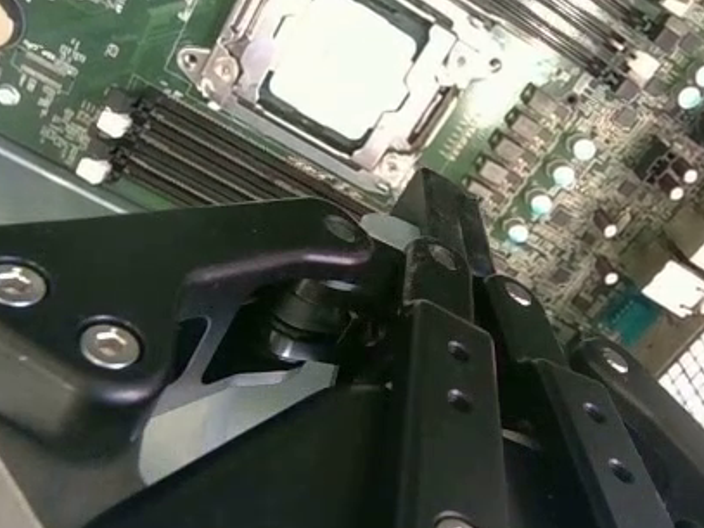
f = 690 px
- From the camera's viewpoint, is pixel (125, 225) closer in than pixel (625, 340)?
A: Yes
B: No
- A
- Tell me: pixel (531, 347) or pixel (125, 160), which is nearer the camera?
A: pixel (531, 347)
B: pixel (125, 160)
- A
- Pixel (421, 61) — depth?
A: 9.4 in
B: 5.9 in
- A
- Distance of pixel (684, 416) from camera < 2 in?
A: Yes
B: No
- B
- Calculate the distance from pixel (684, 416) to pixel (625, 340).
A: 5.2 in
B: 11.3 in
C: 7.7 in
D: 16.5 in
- C
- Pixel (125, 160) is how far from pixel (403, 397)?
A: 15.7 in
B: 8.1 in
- B
